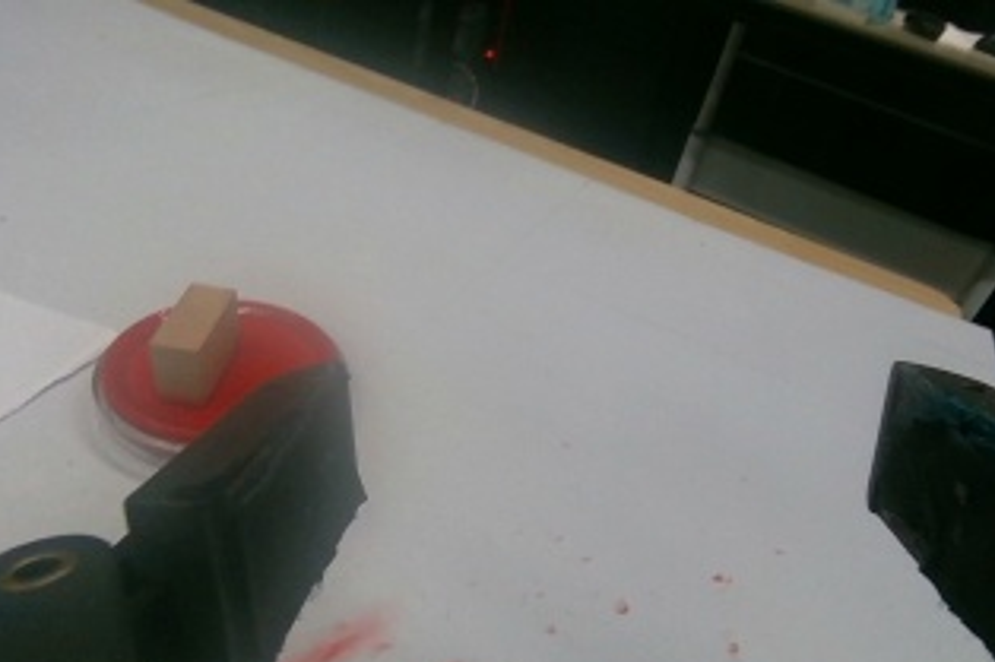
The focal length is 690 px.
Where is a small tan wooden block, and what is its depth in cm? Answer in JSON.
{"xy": [194, 340], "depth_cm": 21.1}
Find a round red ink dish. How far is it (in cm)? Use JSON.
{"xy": [283, 343], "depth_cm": 25.3}
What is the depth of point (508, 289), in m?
0.347
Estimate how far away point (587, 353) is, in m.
0.320
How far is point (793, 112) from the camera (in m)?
1.540
